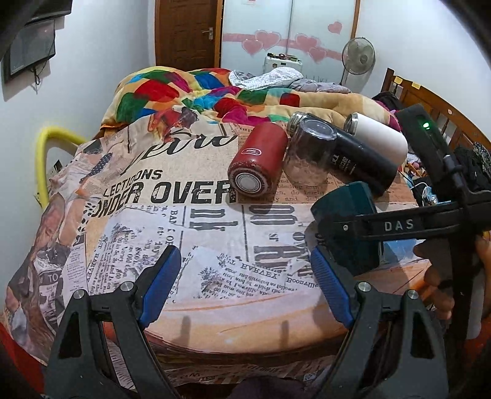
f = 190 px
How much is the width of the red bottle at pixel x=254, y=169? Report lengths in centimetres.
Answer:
5.6 centimetres.
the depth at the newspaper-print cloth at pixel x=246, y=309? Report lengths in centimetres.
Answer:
15.4 centimetres.
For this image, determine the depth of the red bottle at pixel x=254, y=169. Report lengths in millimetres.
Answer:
200 millimetres.
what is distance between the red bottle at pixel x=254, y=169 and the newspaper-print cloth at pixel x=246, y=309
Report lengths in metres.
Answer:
0.142 metres.
